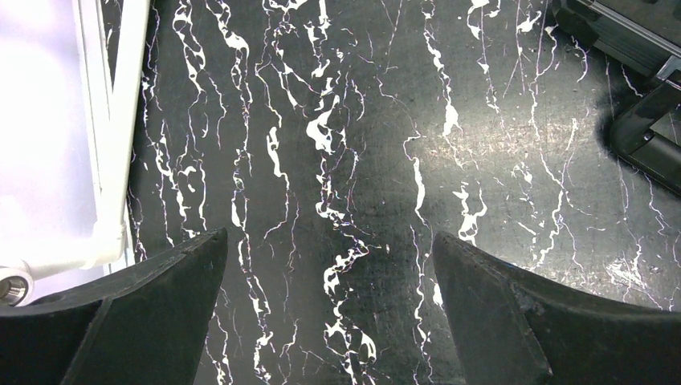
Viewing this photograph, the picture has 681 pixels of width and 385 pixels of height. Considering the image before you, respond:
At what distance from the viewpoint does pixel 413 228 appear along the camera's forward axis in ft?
1.078

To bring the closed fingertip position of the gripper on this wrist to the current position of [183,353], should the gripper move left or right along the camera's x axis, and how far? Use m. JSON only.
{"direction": "left", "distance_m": 0.045}

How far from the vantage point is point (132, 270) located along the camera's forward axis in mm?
98

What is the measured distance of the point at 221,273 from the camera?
14.4cm

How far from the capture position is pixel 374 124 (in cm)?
33.5

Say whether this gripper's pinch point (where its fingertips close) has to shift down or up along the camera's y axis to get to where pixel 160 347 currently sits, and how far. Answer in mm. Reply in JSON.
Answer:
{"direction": "down", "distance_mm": 24}

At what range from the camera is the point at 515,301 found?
8.2 cm

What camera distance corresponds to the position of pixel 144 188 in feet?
1.356

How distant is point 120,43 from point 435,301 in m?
0.434

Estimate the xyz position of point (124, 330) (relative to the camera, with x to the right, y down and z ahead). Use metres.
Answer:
(-0.047, 0.030, 0.078)

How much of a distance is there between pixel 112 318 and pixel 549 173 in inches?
12.78

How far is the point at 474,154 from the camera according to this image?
31.1cm

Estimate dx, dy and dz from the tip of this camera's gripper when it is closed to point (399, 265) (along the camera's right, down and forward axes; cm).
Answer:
(6.5, 4.9, 18.4)

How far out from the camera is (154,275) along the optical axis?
0.092m

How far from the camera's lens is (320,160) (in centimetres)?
35.1

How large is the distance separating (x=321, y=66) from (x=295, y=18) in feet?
0.190

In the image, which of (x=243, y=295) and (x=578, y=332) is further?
(x=243, y=295)

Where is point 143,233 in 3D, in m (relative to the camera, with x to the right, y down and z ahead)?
(-0.230, 0.045, 0.416)

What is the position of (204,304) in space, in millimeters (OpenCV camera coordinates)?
(-47, 39, 125)

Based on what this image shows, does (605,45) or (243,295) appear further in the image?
(243,295)

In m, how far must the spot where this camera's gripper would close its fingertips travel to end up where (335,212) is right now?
0.200

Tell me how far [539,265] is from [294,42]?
0.314m

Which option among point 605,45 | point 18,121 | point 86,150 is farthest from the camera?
point 86,150

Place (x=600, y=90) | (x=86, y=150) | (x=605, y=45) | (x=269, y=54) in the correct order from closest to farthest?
(x=605, y=45), (x=600, y=90), (x=269, y=54), (x=86, y=150)

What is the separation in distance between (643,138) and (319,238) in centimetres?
28.0

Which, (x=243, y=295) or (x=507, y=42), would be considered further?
(x=243, y=295)
